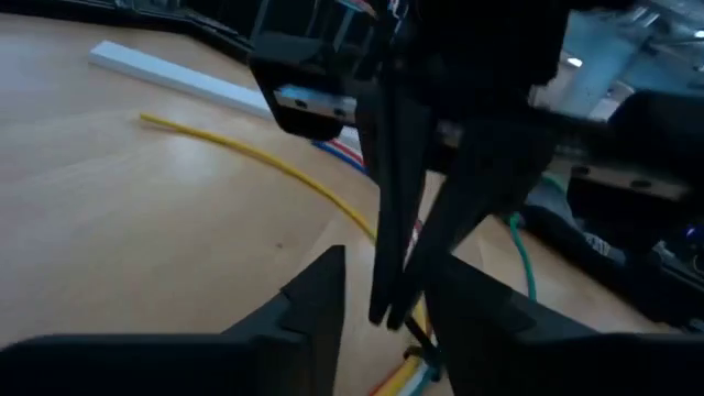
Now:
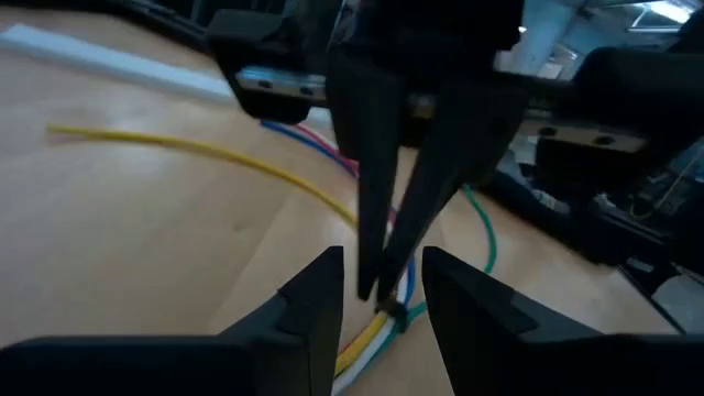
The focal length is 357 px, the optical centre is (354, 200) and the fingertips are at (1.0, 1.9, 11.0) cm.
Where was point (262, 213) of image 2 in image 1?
[304, 232]
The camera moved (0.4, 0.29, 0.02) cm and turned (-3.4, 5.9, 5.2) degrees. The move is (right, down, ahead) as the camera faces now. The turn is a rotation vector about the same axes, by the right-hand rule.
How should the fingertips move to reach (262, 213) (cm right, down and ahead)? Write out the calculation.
Match in image 1: (304, 232)
Lens distortion: small
Corrected for the turn = (304, 232) rotated by (3.4, -5.9, -5.2) degrees = (268, 217)
Parallax in x = 268 - 262 = 6 px, too small to triangulate
Depth ~ 22.3 cm
Right of the camera = (x - centre x) * depth / focal length = (262 - 354) * 22.3 / 357 = -5.7 cm
Down from the camera = (y - centre y) * depth / focal length = (213 - 200) * 22.3 / 357 = 0.8 cm
From the fingertips = (right, down, depth) - fingertips = (-5.7, 0.8, 22.3) - (1.0, 1.9, 11.0) = (-6.7, -1.1, 11.3) cm
Between the fingers? no
